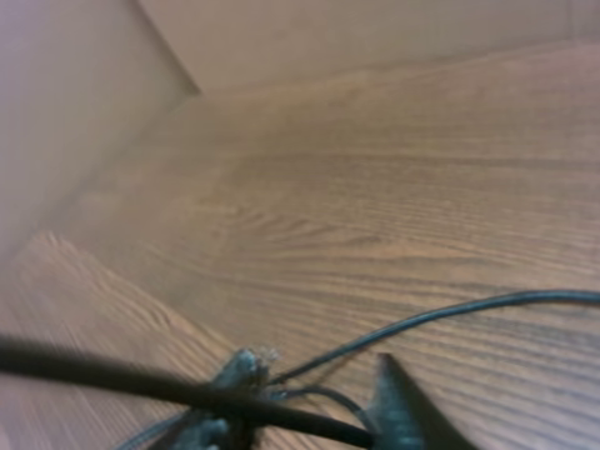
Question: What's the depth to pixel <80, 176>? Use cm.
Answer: 79.8

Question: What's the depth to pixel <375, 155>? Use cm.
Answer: 38.2

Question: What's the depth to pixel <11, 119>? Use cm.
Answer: 71.3

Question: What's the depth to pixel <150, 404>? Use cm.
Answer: 30.9

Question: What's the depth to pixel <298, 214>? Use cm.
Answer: 37.9

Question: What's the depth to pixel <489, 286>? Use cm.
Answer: 23.1

